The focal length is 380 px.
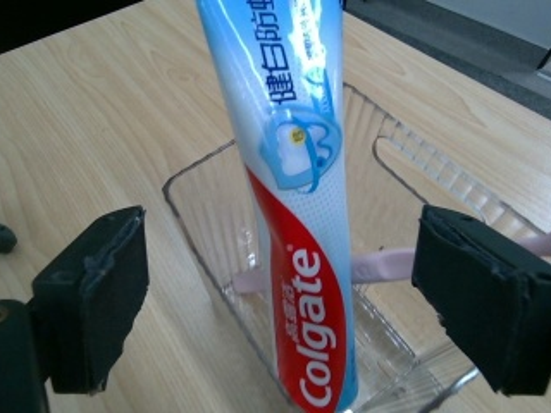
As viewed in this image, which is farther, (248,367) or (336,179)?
(248,367)

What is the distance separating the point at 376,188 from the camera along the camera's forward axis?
0.561 ft

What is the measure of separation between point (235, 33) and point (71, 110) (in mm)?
262

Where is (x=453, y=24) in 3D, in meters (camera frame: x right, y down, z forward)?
(0.659, -0.676, 1.431)

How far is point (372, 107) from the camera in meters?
0.153

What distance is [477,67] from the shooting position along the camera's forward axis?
134.5 cm

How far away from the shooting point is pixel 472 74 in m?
1.322

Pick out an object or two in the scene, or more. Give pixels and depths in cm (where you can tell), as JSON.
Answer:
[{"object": "clear container", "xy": [207, 224]}, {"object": "toothpaste tube", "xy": [290, 215], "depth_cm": 13.0}]

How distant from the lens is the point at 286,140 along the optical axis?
126mm

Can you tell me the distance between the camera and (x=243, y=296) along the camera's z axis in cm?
22.6

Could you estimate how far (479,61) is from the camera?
1.365 metres

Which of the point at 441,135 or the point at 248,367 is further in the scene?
the point at 441,135

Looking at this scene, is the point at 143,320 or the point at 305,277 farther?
the point at 143,320

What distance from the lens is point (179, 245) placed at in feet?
0.804

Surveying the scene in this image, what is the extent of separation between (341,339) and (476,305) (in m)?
0.077

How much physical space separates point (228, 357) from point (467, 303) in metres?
0.156

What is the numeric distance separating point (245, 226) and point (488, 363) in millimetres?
144

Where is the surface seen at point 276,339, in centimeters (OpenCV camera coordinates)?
(0.0, 5.7, 16.0)
